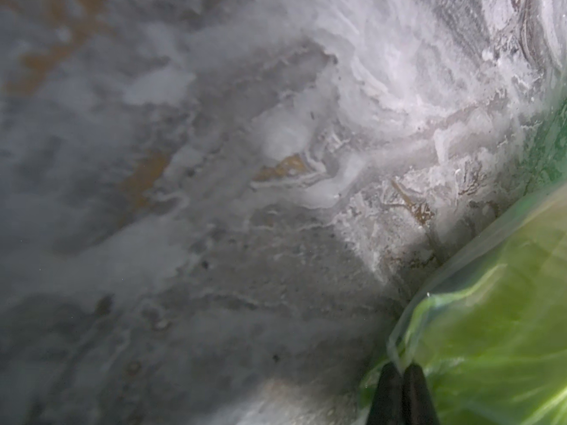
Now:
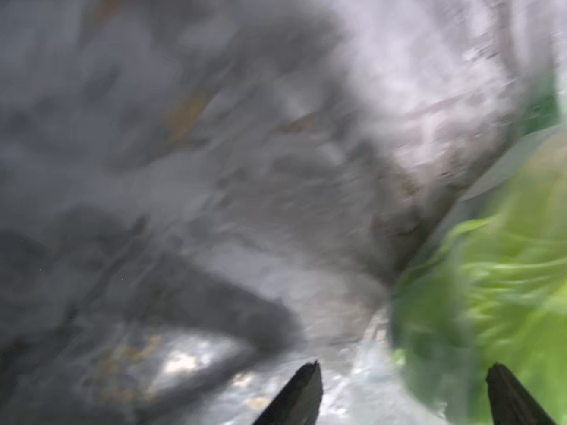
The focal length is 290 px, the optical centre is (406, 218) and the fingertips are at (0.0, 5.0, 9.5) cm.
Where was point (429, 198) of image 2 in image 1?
[448, 221]
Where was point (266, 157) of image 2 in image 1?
[246, 209]
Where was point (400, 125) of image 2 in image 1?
[405, 147]
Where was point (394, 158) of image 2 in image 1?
[401, 185]
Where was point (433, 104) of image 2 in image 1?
[446, 117]
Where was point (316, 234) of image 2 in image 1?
[315, 281]
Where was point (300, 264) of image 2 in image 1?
[299, 316]
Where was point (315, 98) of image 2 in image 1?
[299, 135]
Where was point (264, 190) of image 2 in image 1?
[247, 245]
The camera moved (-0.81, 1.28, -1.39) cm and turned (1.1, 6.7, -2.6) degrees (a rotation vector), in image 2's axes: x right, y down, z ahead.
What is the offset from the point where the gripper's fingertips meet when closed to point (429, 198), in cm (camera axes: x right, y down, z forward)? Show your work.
Same point in image 1: (448, 221)
Lens distortion: small
Without the rotation = (448, 221) rotated by (-1.1, -6.7, 2.6) degrees = (414, 228)
Parallax in y = 228 - 198 = 30 px
Pixels from centre = 228 - 218 = 10 px
Depth = (focal length * move down - pixels from centre * move ahead) / parallax = (290 * 1.28 - 10 * (-1.39)) / 30 = (371.2 - (-13.9)) / 30 = 385.1 / 30 = 12.8 cm
Right of the camera = (x - centre x) * depth / focal length = (429 - 406) * 12.8 / 290 = 1.0 cm
Down from the camera = (y - centre y) * depth / focal length = (198 - 218) * 12.8 / 290 = -0.9 cm
Offset = (right, down, depth) - fingertips = (1.0, -0.9, 12.8) - (0.0, 5.0, 9.5) = (1.0, -5.9, 3.3) cm
Between the fingers? no
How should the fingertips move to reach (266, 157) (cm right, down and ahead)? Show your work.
Same point in image 1: (246, 209)
Lens distortion: small
Without the rotation = (246, 209) rotated by (-1.1, -6.7, 2.6) degrees = (199, 205)
Parallax in x = 199 - 266 = -67 px
Pixels from centre = 199 - 406 = -207 px
Depth = (focal length * move right - pixels from centre * move ahead) / parallax = (290 * (-0.81) - (-207) * (-1.39)) / (-67) = (-234.9 - 287.73) / (-67) = -522.63 / (-67) = 7.8 cm
Right of the camera = (x - centre x) * depth / focal length = (266 - 406) * 7.8 / 290 = -3.8 cm
Down from the camera = (y - centre y) * depth / focal length = (157 - 218) * 7.8 / 290 = -1.6 cm
Offset = (right, down, depth) - fingertips = (-3.8, -1.6, 7.8) - (0.0, 5.0, 9.5) = (-3.8, -6.6, -1.7) cm
Between the fingers? no
